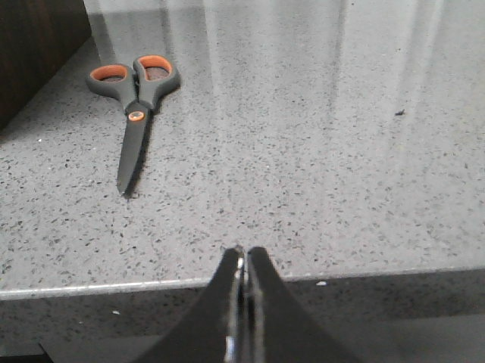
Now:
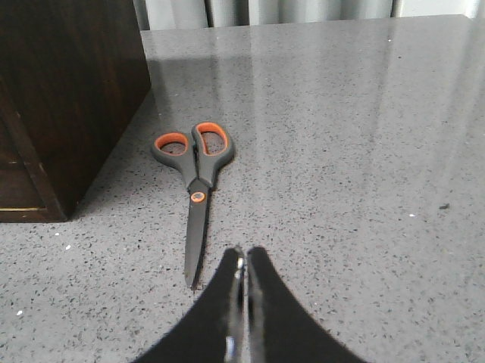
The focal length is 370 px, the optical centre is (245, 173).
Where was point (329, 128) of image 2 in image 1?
[282, 59]
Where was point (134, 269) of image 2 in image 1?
[59, 185]
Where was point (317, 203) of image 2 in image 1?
[269, 119]
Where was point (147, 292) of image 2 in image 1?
[73, 204]
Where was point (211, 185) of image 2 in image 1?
[152, 107]
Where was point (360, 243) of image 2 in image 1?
[313, 147]
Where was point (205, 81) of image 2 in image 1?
[151, 28]
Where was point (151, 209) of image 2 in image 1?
[84, 133]
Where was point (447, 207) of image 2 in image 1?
[403, 113]
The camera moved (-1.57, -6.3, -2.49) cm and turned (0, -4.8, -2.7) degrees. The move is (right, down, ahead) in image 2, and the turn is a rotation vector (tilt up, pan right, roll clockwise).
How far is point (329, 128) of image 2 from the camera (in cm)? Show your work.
Same point in image 1: (282, 59)
Lens distortion: small
Without the rotation = (282, 59) rotated by (0, 4.8, 2.7) degrees = (319, 60)
Disparity in y = 60 - 128 = -68 px
Pixels from centre = 60 - 173 = -113 px
Depth = (focal length * move down - pixels from centre * move ahead) / disparity = (370 * (-6.3) - (-113) * (-2.49)) / (-68) = (-2331 - 281.37) / (-68) = -2612.37 / (-68) = 38.4 cm
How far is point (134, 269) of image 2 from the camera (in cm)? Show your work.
Same point in image 1: (59, 185)
Lens distortion: small
Without the rotation = (59, 185) rotated by (0, 4.8, 2.7) degrees = (96, 177)
Disparity in y = 177 - 269 = -92 px
Pixels from centre = 177 - 173 = 4 px
Depth = (focal length * move down - pixels from centre * move ahead) / disparity = (370 * (-6.3) - 4 * (-2.49)) / (-92) = (-2331 - (-9.96)) / (-92) = -2321.04 / (-92) = 25.2 cm
